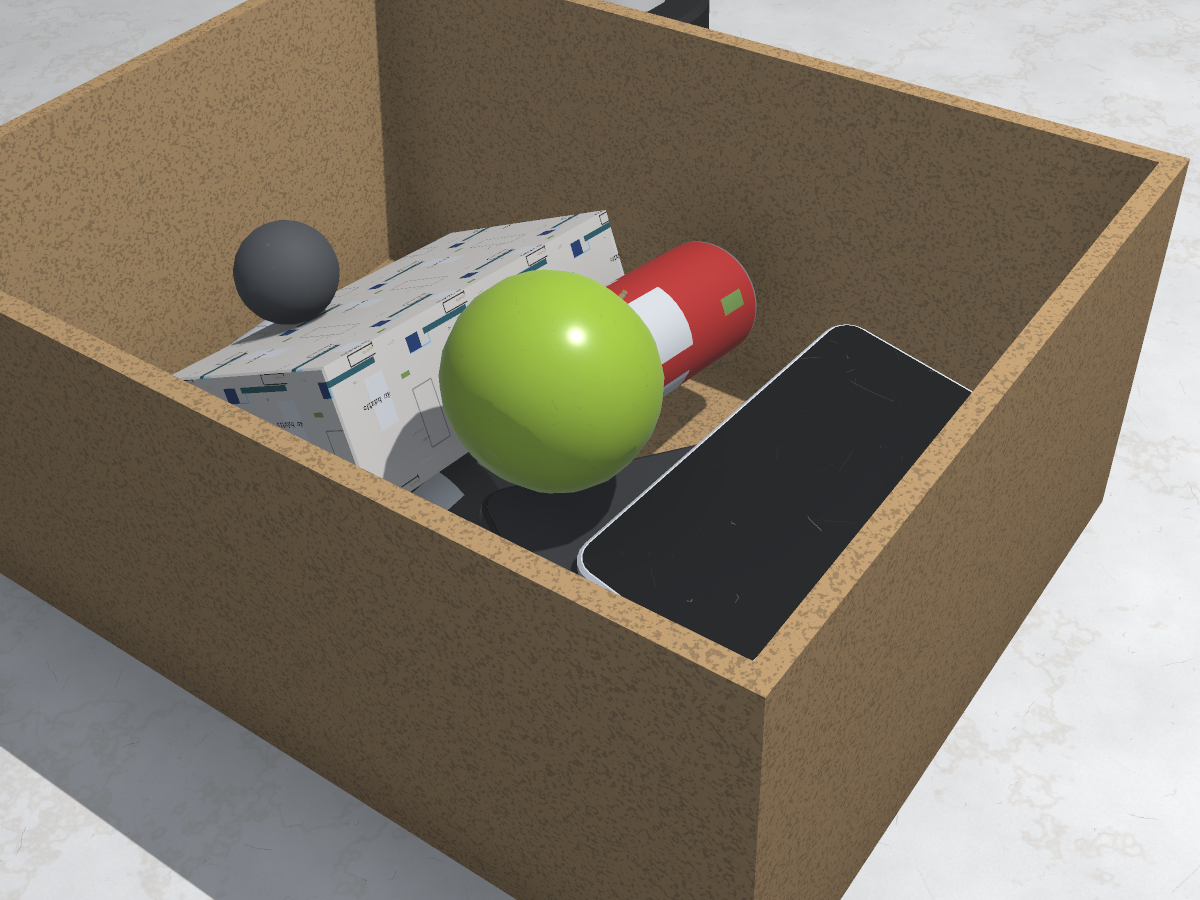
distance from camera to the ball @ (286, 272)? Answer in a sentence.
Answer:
Its depth is about 58.6 cm.
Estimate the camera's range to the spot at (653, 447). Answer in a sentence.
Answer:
I'd estimate 67.9 cm.
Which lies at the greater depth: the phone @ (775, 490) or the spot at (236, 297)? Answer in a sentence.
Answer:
The spot at (236, 297) is further away.
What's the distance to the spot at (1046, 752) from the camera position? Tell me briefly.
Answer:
54.6 cm from the camera.
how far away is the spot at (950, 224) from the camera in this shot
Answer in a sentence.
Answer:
I'd say 60.1 cm.
